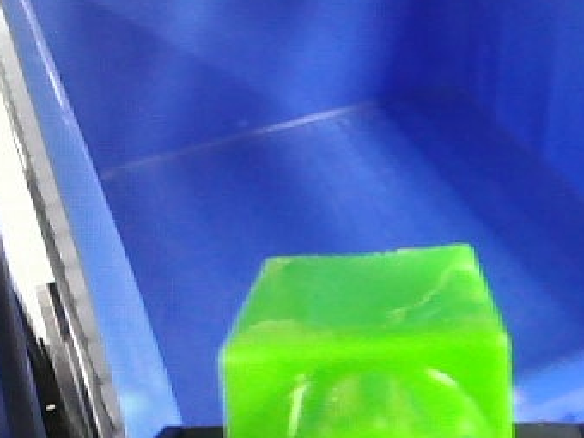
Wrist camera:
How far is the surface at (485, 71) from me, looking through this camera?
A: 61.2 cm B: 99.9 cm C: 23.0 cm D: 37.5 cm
A
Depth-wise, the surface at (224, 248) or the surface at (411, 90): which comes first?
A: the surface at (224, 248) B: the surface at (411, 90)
A
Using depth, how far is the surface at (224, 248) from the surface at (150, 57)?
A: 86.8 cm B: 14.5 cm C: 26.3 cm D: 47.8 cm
B
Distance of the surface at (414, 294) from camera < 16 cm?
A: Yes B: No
A
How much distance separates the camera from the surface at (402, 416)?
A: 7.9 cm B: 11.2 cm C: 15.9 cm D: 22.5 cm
A
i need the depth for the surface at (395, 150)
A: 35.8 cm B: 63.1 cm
B
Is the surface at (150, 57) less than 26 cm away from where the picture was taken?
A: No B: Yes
A
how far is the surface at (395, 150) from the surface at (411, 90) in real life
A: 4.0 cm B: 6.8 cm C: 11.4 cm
B
